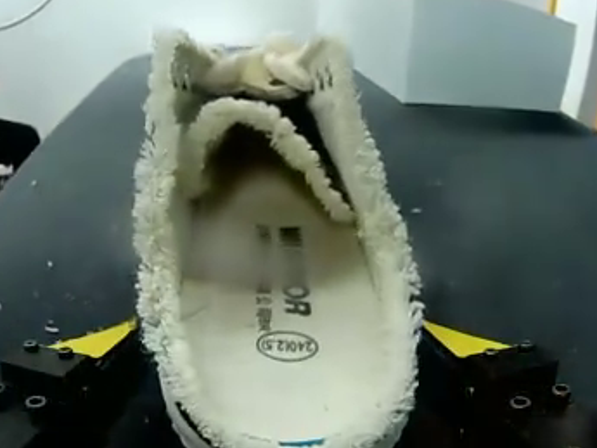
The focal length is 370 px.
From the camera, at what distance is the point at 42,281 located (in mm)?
147

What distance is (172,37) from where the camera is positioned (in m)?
0.10

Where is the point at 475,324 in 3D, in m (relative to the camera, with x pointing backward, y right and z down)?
(-0.143, 0.078, 0.045)

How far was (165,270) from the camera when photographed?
0.09 metres

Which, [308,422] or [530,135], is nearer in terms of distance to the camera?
[308,422]

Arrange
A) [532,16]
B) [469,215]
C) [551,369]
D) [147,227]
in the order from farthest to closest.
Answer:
[532,16] → [469,215] → [147,227] → [551,369]

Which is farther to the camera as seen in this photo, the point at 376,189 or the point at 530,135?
the point at 530,135

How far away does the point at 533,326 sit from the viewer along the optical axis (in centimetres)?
14.0

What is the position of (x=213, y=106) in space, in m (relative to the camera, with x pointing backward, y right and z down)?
(-0.114, -0.028, -0.039)

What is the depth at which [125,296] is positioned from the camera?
0.15 metres

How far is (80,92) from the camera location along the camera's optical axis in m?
1.38

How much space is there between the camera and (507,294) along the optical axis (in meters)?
0.16

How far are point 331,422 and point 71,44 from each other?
1.74 m

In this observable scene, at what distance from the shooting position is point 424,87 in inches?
14.70

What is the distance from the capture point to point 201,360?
0.09 m

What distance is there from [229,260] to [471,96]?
0.39 m

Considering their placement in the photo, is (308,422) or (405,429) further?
(405,429)

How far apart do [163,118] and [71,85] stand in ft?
5.58

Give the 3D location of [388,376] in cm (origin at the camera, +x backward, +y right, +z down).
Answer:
(-8.1, 2.2, 3.7)

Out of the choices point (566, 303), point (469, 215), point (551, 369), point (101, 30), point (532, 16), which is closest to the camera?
point (551, 369)

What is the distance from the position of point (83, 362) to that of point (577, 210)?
30.5 centimetres

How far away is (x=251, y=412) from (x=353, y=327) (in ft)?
0.13

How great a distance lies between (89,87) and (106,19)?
322 mm
